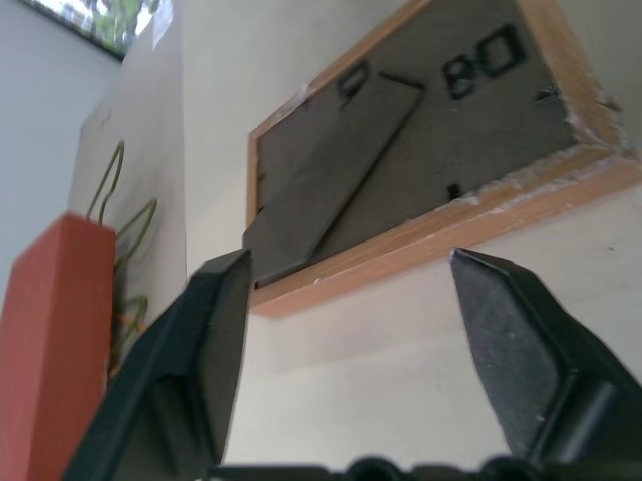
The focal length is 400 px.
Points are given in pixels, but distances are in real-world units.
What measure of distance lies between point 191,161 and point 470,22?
255mm

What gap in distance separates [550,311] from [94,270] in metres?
0.355

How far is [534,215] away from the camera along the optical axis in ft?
0.399

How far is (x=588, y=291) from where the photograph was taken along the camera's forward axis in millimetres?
108

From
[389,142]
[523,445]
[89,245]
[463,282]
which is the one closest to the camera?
[523,445]

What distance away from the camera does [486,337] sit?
0.086m

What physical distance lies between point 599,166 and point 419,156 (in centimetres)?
5.8

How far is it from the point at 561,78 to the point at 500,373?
0.089m

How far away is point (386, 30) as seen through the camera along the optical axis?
0.181m

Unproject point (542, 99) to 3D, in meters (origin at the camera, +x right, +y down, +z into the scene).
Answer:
(0.066, -0.043, 0.117)

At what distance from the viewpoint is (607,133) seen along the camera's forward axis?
102 mm

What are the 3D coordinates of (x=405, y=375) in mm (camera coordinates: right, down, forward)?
(30, 48, 142)

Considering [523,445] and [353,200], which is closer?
[523,445]

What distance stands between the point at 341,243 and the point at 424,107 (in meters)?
0.061

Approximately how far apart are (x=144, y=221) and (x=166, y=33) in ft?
1.014

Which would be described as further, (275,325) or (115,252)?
(115,252)

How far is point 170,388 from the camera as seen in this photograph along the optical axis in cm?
6.1

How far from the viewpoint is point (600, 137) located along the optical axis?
0.337ft

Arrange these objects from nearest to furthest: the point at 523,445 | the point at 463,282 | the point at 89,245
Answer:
the point at 523,445
the point at 463,282
the point at 89,245

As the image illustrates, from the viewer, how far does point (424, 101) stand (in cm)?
15.2

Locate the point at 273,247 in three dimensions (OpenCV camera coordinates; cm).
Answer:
(-2.3, 0.2, 18.6)

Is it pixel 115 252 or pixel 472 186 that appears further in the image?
pixel 115 252

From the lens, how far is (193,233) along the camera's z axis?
0.294 meters
